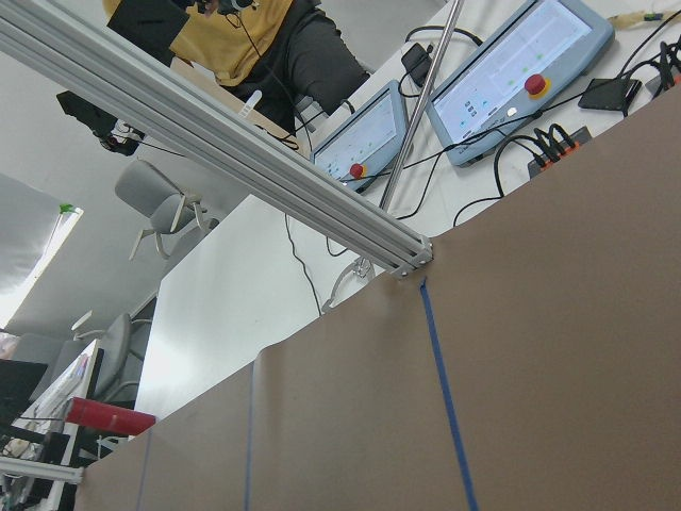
**Question:** What depth would a depth sensor at the camera report for pixel <291, 396>, in inches?
**Answer:** 30.6 in

**Question:** What distance separates pixel <227, 444> from the camera, in inches?
**Answer:** 33.8 in

**Question:** Give the depth of pixel <325, 408> relative to the camera. (in inches)
**Answer:** 27.8 in

